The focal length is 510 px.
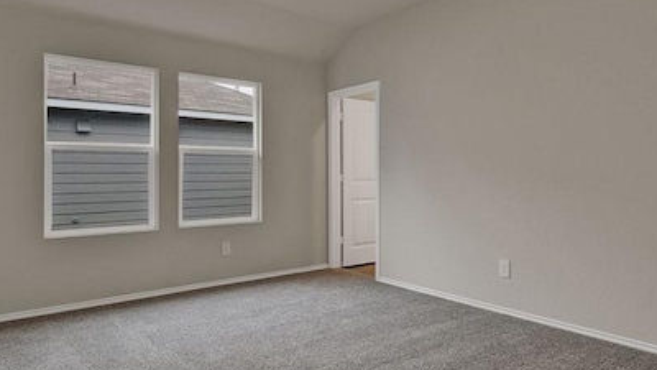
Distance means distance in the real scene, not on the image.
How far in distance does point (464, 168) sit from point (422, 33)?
4.14 ft

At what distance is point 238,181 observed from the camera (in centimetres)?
514

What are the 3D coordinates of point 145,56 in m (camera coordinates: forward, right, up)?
(4.56, -1.54, 1.07)

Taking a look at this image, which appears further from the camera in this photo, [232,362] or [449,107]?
[449,107]

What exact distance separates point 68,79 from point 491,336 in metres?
3.73

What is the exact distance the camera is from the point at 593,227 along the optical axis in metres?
3.21

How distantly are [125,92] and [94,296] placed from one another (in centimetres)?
171

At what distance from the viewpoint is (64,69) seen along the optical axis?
424cm

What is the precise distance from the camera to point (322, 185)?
5.74 metres

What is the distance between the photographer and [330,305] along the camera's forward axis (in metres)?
4.12

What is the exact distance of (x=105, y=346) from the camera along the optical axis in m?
3.21

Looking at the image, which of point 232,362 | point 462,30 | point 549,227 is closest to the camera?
point 232,362

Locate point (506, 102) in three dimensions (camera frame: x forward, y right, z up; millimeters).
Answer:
(3802, 1341, 608)

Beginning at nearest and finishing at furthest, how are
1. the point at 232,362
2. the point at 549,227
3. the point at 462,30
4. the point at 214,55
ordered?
the point at 232,362 → the point at 549,227 → the point at 462,30 → the point at 214,55

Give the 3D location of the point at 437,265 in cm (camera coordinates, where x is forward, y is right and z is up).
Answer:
(434, 96, -70)

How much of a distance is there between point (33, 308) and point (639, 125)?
4.43 meters

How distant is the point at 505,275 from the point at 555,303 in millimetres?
445

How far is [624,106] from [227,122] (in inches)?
136

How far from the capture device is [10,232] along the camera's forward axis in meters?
3.92

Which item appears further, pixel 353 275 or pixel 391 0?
pixel 353 275

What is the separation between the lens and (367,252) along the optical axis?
605 cm

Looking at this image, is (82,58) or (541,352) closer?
(541,352)

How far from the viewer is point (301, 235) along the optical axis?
18.2 ft
